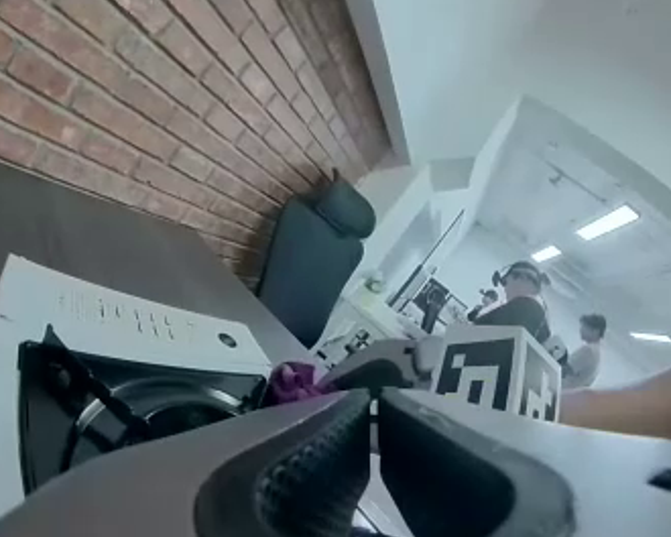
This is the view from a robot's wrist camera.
- In three-dimensional space, how far apart are the cloth at 295,381 and the chair at 318,247? Tell me briefly.
- Around 32.1 inches, point to point.
- Camera-to-chair at 318,247 range? Answer in a sentence.
- Its depth is about 42.2 inches.
- Find which of the point at 550,64 and the cloth at 295,381 lies farther from the camera. Tell me briefly.
- Probably the point at 550,64.
- How far away from the viewer does the point at 153,373 sit? Tell me briefly.
- Depth: 8.3 inches.
- Compare the point at 440,206 with the point at 405,192: which one is closer to the camera? Answer in a sentence.
- That's the point at 405,192.
- Quick one: depth of the point at 371,29? Answer in a sentence.
- The depth is 24.2 inches.
- If you measured from the camera, would the point at 336,151 or the point at 218,102 be closer? Answer in a sentence.
- The nearer one is the point at 218,102.
